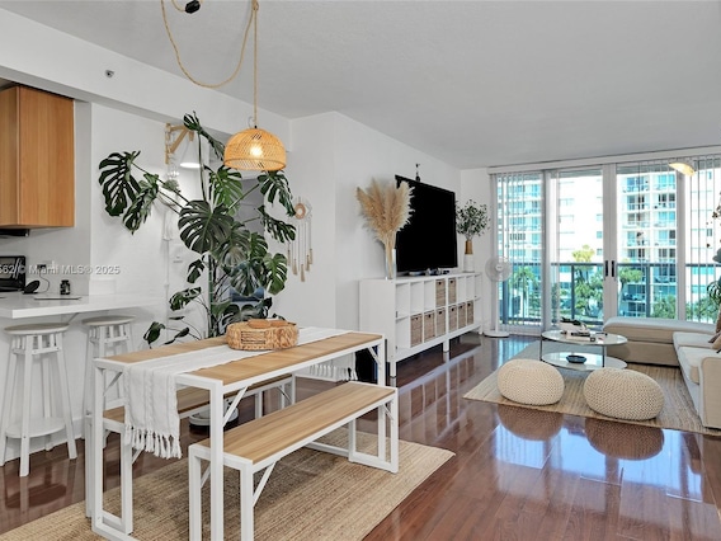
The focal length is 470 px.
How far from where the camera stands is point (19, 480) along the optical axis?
8.25ft

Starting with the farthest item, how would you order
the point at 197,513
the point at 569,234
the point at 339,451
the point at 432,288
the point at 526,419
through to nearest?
the point at 569,234
the point at 432,288
the point at 526,419
the point at 339,451
the point at 197,513

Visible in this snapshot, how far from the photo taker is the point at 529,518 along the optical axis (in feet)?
6.90

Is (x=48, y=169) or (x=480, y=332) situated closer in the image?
(x=48, y=169)

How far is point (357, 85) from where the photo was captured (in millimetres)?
3799

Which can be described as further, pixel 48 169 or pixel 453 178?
pixel 453 178

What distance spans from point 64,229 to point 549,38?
11.9ft

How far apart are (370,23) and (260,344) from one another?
2003 millimetres

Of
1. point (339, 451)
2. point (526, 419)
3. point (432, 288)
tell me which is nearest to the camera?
point (339, 451)

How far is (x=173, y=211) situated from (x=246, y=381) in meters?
2.48

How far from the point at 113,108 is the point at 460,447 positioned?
333 cm

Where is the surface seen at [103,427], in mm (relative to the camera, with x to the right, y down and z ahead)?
(-1096, 669, 1992)

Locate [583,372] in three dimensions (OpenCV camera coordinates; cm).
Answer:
(221, 101, 460)

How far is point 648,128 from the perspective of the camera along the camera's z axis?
5.09m

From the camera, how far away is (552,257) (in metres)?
6.85

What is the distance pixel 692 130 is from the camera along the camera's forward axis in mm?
5148

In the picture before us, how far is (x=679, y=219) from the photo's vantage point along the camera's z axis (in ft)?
19.9

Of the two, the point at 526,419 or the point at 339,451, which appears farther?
the point at 526,419

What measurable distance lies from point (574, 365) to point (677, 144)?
349 cm

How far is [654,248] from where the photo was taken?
6.26m

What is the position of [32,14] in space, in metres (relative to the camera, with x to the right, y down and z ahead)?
(-1.88, -1.47, 2.68)

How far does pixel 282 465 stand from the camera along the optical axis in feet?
8.73

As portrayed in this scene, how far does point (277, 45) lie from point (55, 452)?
2951mm
